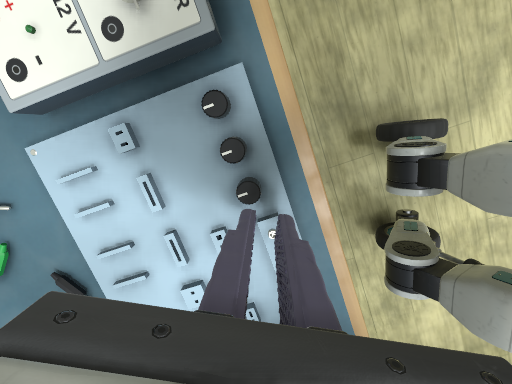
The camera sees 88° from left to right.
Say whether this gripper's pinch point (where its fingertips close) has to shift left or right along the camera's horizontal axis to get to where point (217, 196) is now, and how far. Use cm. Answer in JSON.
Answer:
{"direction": "left", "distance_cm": 4.3}

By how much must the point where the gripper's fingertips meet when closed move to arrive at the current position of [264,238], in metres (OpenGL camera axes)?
(0.000, -0.016, -0.035)

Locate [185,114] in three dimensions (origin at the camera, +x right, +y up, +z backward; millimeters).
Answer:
(-60, 66, -227)

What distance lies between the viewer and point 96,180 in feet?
0.801

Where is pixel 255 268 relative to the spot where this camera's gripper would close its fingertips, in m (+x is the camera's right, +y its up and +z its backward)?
(-0.008, -0.048, -0.053)

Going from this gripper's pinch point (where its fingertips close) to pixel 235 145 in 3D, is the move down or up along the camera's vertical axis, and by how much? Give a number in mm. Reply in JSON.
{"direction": "up", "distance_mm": 64}

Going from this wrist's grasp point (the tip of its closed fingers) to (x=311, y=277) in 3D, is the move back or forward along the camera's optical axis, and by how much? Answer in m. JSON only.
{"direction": "back", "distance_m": 0.087}

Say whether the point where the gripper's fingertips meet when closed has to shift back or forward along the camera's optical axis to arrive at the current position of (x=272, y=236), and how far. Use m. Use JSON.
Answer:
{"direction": "forward", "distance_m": 0.033}

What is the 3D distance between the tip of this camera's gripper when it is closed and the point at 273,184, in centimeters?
4.7

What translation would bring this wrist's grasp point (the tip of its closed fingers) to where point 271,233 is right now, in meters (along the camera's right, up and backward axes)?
(0.007, -0.011, -0.032)

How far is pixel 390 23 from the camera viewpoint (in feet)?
2.988

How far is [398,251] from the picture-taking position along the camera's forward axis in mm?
654

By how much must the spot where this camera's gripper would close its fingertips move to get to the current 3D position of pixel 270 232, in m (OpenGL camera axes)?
(0.006, -0.009, -0.029)

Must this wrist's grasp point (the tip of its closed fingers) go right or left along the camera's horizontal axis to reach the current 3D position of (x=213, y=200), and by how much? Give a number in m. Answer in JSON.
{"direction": "left", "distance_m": 0.047}

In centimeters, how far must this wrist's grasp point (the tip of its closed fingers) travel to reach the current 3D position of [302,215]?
5.8

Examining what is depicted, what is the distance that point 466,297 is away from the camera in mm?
523

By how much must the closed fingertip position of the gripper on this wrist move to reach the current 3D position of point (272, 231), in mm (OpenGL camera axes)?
(7, -8, -29)
